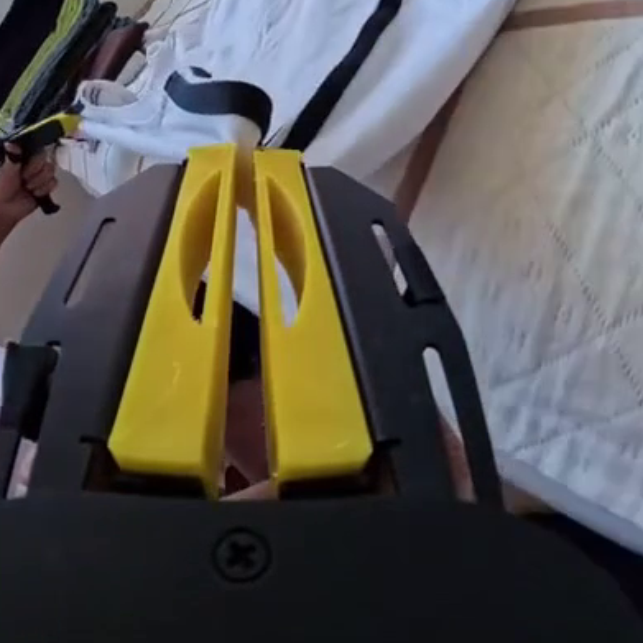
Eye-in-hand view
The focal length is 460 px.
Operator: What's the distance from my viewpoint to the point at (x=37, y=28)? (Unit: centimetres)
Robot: Around 70.4 centimetres.
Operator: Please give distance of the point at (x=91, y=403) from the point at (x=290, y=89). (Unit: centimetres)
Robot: Around 25.9 centimetres.
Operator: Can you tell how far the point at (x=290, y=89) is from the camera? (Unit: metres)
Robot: Around 0.268 metres.
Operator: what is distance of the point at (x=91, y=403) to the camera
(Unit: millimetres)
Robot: Around 65 millimetres.
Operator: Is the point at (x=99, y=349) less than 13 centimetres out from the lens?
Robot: Yes.
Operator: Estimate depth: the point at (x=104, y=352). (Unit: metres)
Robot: Around 0.070 metres.
